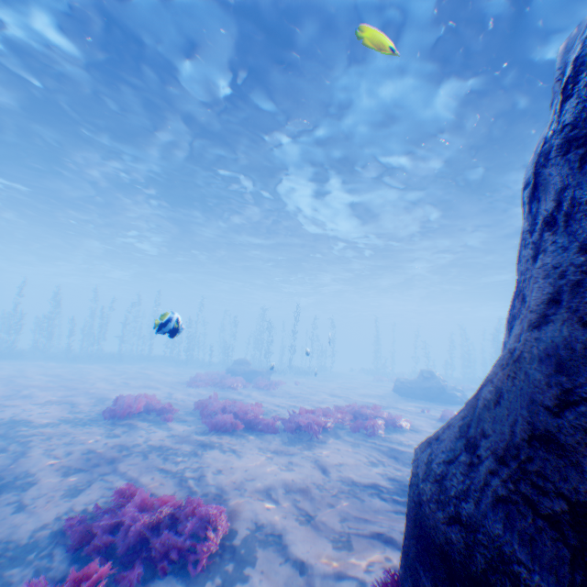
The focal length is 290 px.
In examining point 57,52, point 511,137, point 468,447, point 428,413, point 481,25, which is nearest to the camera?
point 468,447

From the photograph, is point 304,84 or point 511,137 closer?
point 304,84

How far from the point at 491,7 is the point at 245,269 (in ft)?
111

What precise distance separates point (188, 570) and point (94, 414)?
8.93m

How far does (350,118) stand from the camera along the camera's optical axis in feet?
40.9

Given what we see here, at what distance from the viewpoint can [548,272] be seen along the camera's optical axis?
253cm

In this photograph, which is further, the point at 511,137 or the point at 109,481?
the point at 511,137

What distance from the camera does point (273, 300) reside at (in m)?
65.1

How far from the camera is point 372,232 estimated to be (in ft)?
79.0

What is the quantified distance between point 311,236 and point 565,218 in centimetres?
2378

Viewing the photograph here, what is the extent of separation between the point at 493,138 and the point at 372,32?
39.6ft

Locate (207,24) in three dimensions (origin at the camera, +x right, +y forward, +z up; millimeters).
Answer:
(-2682, 9180, 8419)

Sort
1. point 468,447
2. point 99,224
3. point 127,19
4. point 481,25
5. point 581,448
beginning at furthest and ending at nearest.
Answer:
point 99,224, point 127,19, point 481,25, point 468,447, point 581,448

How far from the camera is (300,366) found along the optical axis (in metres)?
39.9

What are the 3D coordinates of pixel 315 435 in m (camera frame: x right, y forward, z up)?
(0.74, 10.11, -4.88)

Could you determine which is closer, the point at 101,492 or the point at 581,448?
the point at 581,448

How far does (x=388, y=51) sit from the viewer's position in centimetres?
428

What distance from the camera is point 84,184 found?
19938mm

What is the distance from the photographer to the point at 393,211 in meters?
20.3

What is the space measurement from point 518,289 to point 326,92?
10638 millimetres

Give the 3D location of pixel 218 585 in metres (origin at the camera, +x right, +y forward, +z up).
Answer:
(-1.01, 3.97, -3.95)

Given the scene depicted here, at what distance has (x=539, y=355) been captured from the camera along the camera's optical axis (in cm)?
225

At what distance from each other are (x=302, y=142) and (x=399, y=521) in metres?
14.5
